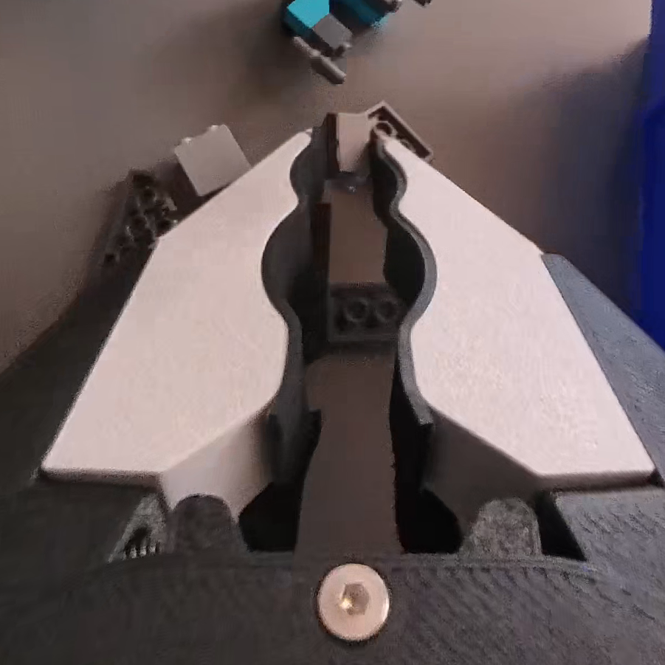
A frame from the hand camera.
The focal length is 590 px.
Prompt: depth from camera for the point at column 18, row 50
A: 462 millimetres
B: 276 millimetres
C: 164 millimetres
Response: C

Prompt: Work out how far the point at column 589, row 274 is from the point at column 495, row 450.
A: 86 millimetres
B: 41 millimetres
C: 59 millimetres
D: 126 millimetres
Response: D

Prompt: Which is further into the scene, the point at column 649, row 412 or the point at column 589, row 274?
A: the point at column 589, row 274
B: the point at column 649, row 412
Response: A

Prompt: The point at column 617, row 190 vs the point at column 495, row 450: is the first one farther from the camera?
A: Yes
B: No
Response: A

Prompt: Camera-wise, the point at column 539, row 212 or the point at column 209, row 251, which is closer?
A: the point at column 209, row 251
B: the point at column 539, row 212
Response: A

